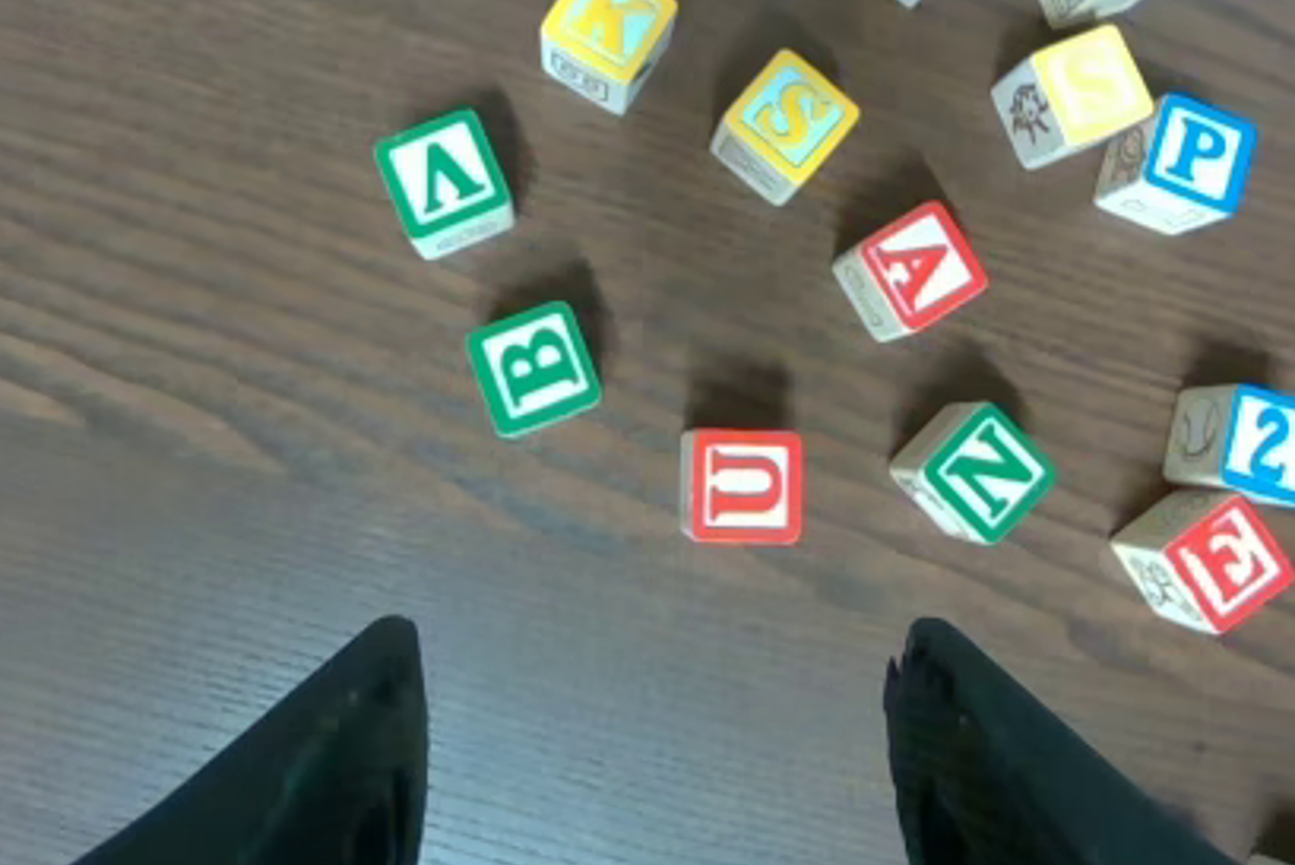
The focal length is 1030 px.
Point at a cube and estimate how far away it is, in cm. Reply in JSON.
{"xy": [612, 17], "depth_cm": 29.4}
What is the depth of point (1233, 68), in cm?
34.2
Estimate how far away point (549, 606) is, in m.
0.302
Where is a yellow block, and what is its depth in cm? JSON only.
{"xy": [793, 112], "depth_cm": 29.5}
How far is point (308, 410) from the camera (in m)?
0.303
